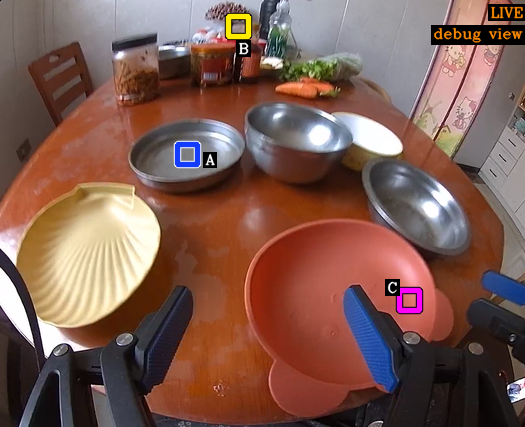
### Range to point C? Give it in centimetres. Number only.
17.0

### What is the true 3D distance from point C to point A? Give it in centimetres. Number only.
28.7

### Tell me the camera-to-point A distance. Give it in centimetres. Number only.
28.9

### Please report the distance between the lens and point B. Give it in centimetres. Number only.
60.8

